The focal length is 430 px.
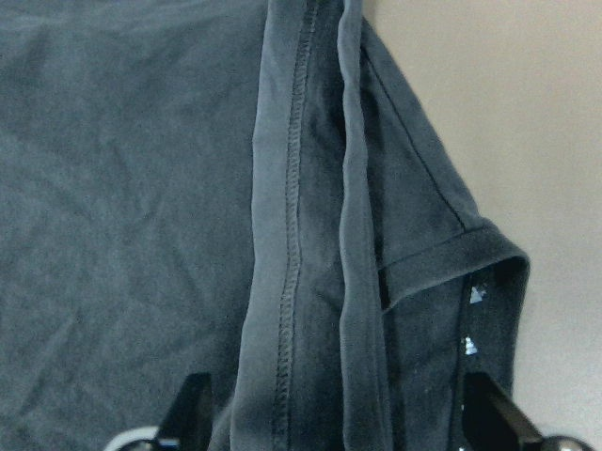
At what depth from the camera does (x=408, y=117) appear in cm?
18.8

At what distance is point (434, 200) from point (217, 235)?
0.09 m

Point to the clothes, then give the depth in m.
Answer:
[301,236], 0.168 m

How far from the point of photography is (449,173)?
182mm

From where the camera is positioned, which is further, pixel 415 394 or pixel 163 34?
pixel 163 34

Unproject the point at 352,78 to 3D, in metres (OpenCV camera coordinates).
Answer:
(0.021, -0.062, 0.185)

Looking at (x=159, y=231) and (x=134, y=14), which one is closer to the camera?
(x=159, y=231)

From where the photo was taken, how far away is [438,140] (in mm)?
186

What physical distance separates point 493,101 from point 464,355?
11.8cm

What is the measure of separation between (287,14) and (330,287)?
124 millimetres

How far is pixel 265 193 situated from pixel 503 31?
147mm

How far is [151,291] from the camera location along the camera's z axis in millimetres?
163

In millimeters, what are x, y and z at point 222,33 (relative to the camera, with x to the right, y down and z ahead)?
(-36, -85, 195)

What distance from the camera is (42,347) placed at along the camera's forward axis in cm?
15.6

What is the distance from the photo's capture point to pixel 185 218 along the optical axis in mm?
173

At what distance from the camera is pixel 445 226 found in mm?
173

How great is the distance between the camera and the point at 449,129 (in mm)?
198

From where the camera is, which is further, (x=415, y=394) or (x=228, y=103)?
(x=228, y=103)
